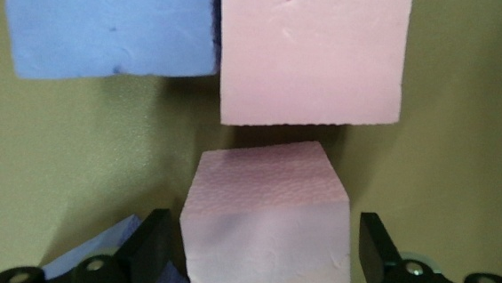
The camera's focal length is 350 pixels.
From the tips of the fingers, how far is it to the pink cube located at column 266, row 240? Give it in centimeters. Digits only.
4.6

